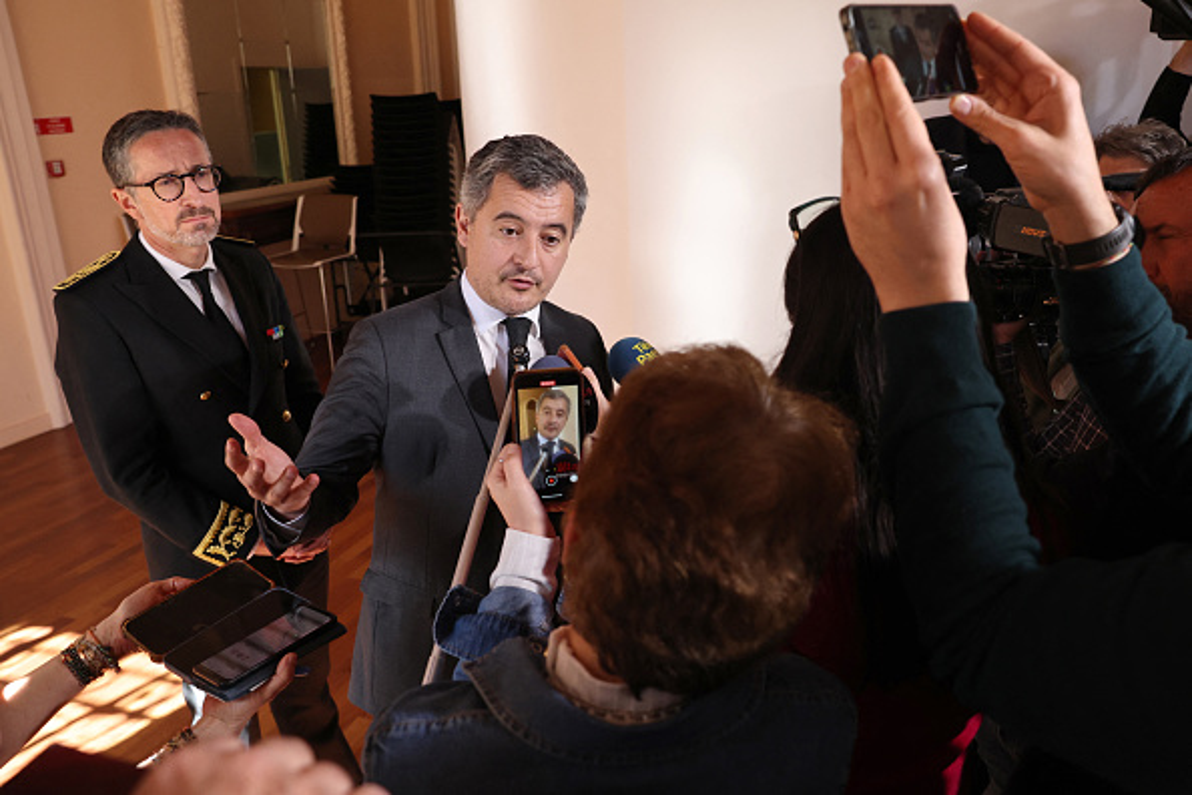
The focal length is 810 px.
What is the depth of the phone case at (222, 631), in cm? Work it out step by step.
Endpoints: (124, 625), (346, 631)
Actual span ≈ 27.7 cm
Apparent span = sqrt((346 - 124)^2 + (631 - 625)^2) = 222 px
Depth = focal length * actual span / apparent span = 810 * 27.7 / 222 = 101.1 cm
